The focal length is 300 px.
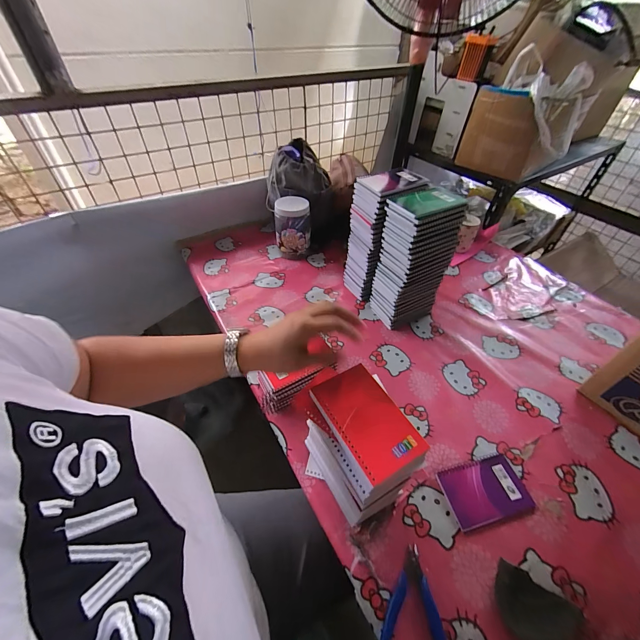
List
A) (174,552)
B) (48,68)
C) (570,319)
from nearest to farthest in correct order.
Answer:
(174,552) → (48,68) → (570,319)

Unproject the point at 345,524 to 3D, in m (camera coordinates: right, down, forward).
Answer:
(0.038, 0.301, 0.445)

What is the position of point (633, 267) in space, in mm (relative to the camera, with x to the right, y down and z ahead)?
(1419, -239, 1370)

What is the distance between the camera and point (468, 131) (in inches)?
37.08

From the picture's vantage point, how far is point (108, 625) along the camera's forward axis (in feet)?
0.48

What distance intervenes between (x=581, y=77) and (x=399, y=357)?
865mm

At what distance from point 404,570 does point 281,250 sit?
777 millimetres

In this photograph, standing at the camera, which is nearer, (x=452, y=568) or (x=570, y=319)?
(x=452, y=568)

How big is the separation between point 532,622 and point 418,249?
549 millimetres

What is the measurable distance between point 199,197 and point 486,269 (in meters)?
0.89

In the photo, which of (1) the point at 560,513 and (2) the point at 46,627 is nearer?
(2) the point at 46,627

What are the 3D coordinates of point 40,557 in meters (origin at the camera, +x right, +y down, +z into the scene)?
(-0.138, 0.117, 0.149)

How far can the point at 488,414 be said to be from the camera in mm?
573

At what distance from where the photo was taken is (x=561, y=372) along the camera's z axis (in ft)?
2.10

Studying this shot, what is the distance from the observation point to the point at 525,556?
1.389ft

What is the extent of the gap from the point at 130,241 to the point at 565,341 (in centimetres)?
116.6

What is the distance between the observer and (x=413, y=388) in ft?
2.00

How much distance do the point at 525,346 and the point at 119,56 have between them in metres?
2.34

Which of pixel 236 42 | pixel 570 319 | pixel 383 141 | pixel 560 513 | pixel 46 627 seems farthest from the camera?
pixel 236 42

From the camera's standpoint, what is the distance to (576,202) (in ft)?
4.76

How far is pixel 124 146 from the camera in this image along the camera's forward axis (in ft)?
2.48

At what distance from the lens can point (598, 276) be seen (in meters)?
1.32

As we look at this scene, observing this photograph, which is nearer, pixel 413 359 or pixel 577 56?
pixel 413 359
